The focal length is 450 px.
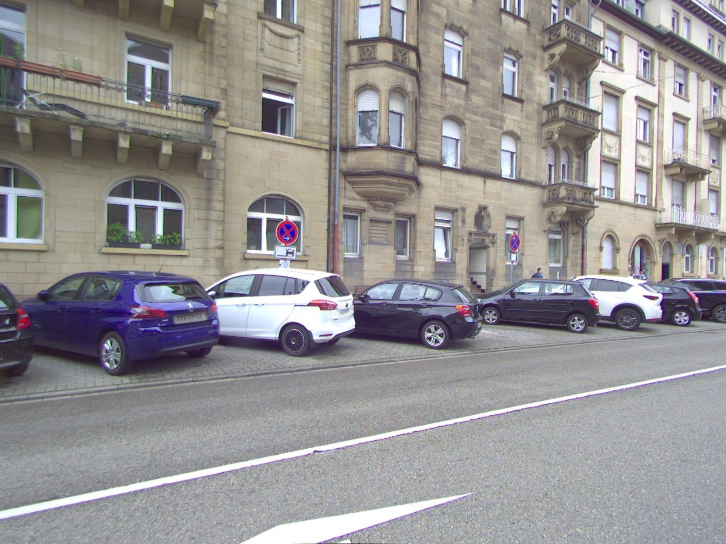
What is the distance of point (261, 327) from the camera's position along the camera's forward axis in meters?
8.56

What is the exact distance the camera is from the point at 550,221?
21601 millimetres

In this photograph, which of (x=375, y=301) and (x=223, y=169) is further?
(x=223, y=169)

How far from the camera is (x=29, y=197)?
11038mm

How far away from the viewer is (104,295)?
22.1 ft

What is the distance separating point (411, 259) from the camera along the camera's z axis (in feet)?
57.4

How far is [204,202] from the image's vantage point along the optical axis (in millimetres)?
12797

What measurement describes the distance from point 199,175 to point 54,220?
375cm

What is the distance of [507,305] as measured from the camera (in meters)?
14.1

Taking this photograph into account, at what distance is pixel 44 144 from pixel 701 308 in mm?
23330

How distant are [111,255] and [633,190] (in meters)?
27.5

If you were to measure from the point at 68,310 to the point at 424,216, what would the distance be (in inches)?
521

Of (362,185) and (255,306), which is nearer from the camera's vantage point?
(255,306)

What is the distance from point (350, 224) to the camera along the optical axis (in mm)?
16353

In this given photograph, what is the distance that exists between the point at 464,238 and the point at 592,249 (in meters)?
9.37

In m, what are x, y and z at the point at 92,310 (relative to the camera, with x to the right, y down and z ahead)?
(-4.12, 0.57, 6.68)

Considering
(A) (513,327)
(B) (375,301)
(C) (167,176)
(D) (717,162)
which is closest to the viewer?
(B) (375,301)

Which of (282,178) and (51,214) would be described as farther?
(282,178)

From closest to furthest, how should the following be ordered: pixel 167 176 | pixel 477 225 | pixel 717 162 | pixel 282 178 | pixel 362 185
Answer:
pixel 167 176 → pixel 282 178 → pixel 362 185 → pixel 477 225 → pixel 717 162

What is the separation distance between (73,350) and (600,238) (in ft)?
81.7

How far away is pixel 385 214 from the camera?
16.8 m

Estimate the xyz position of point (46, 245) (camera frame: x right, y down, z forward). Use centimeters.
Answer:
(-777, -62, 1075)

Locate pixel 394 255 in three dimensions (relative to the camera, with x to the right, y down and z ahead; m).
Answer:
(1.24, -0.64, 17.40)
